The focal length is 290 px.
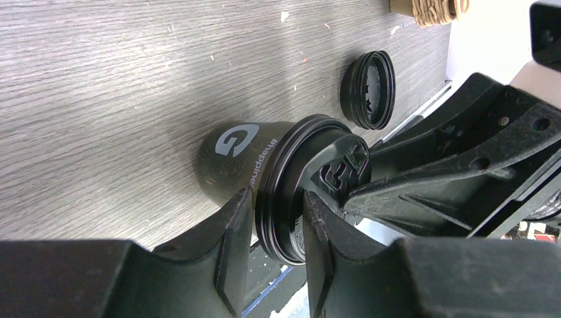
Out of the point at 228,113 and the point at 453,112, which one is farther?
the point at 228,113

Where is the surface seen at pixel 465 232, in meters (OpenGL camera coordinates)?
(0.115, -0.045, -0.177)

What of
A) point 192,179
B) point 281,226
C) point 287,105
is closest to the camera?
point 281,226

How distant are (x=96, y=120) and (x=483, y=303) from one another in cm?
18.2

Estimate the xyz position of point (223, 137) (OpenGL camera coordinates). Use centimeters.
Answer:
(-3.9, 1.6, -19.8)

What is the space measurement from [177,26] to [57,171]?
0.109 metres

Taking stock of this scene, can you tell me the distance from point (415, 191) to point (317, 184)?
0.062 metres

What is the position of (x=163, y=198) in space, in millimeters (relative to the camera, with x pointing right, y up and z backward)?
(-81, -26, -197)

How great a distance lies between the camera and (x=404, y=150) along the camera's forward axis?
7.82 inches

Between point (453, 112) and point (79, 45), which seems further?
point (453, 112)

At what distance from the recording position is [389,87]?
14.49 inches

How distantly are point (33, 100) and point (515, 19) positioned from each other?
2.428 ft

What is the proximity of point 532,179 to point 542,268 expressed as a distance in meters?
0.159

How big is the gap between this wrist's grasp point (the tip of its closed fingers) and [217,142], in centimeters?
7.1

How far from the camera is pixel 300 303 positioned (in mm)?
360

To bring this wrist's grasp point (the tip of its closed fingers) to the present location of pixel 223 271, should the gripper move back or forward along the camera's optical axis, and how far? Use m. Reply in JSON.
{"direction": "back", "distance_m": 0.078}

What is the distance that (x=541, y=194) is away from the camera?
0.523ft

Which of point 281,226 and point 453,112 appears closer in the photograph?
point 281,226

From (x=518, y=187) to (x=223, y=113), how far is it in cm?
19.2

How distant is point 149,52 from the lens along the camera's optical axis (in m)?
0.170

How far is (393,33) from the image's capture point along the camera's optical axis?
403mm

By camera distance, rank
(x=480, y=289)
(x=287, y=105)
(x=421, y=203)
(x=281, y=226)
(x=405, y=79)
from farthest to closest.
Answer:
(x=405, y=79)
(x=287, y=105)
(x=421, y=203)
(x=281, y=226)
(x=480, y=289)

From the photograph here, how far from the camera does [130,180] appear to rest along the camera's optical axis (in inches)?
7.01

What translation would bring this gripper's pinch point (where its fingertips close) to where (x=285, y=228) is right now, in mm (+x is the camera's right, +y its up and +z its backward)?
(5, -15, 9)

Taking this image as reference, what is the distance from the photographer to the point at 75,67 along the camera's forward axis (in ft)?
0.477

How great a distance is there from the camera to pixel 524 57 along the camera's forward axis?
1.840 ft

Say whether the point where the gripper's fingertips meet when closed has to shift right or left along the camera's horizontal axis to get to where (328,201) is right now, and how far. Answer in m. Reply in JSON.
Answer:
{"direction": "right", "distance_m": 0.030}
